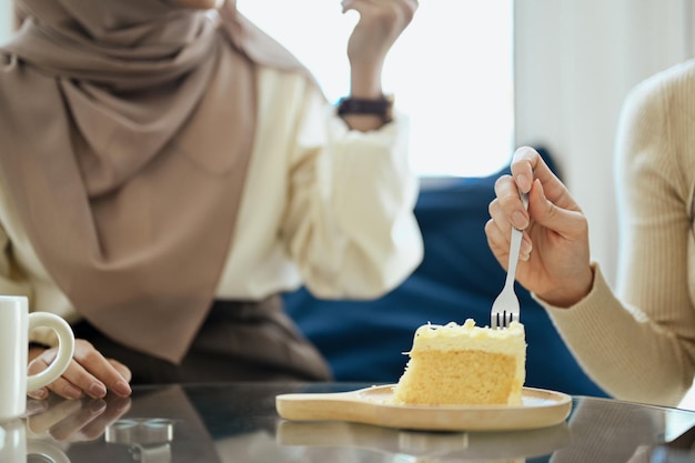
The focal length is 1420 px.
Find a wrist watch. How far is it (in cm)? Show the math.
Location: (368, 107)
Edges: (338, 106), (392, 108)
Size in pixels = √((392 - 338)² + (108 - 106)²) = 54 px
Physical size ≈ 7.3 cm
Distance from the camera = focal length · physical size / size in pixels = 1420 · 7.3 / 54 = 192.0 cm
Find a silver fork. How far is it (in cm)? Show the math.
Location: (507, 292)
Edges: (501, 326), (525, 193)
Size in pixels = √((525 - 501)² + (326 - 193)²) = 135 px
Physical size ≈ 11.6 cm
Distance from the camera = focal length · physical size / size in pixels = 1420 · 11.6 / 135 = 122.0 cm
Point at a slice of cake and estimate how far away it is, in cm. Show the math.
Location: (464, 365)
Edges: (401, 376), (525, 356)
Size in pixels = √((525 - 401)² + (376 - 356)²) = 126 px
Physical size ≈ 10.1 cm
Distance from the camera = focal length · physical size / size in pixels = 1420 · 10.1 / 126 = 113.8 cm
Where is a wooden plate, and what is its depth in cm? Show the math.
Location: (424, 415)
Edges: (275, 406), (568, 413)
Size in pixels = √((568 - 275)² + (413 - 406)²) = 293 px
Physical size ≈ 23.1 cm
Distance from the camera = focal length · physical size / size in pixels = 1420 · 23.1 / 293 = 112.0 cm
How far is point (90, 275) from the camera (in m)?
1.814
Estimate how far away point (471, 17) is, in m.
2.807
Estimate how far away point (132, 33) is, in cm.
195.6
